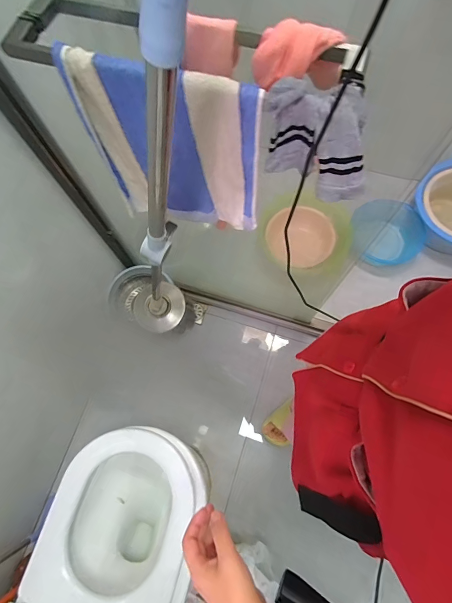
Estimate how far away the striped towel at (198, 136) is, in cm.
54.2
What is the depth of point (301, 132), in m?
0.36
